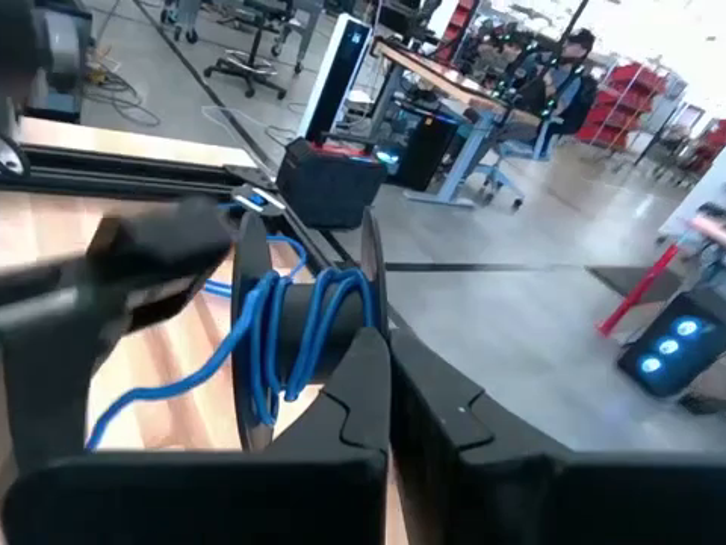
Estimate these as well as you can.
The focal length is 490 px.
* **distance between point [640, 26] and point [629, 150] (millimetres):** 1362
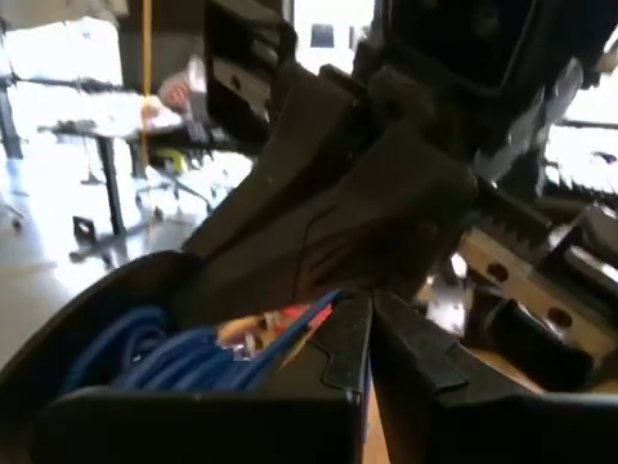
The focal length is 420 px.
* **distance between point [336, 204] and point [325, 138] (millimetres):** 22
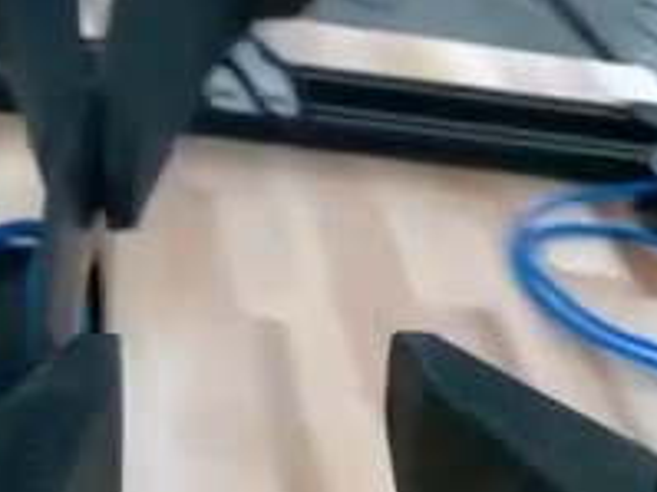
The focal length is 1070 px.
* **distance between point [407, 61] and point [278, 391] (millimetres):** 367
